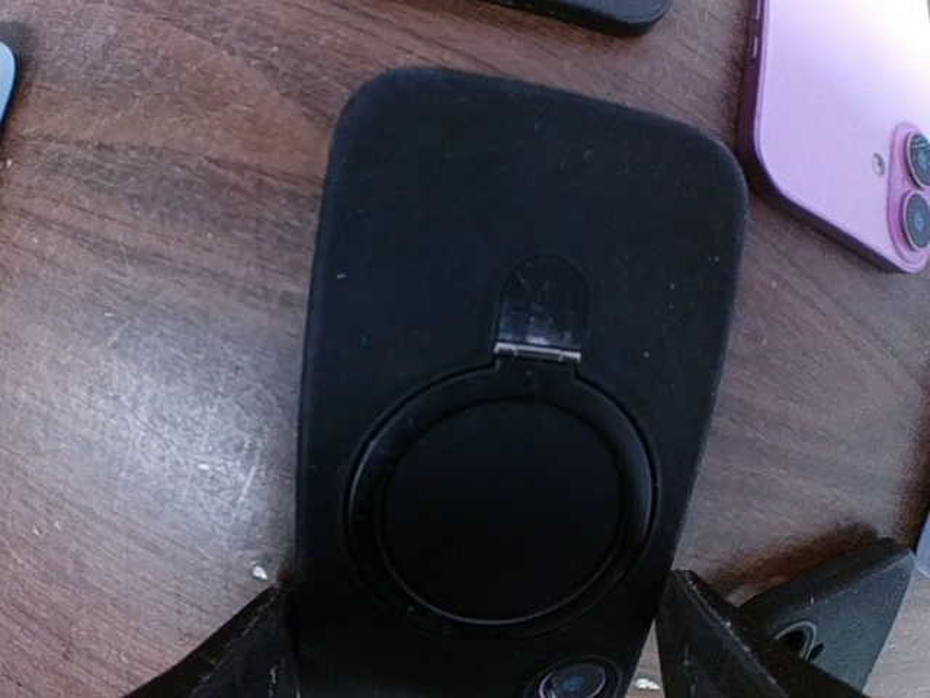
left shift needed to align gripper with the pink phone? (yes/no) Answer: no
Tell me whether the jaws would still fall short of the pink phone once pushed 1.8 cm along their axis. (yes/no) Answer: yes
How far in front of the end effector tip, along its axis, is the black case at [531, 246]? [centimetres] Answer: around 1.4 cm
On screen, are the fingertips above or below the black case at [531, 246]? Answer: below
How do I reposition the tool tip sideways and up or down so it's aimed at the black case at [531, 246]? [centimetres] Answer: right: 0.8 cm; up: 7.0 cm
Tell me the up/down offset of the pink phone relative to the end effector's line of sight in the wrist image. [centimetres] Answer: up: 10.1 cm
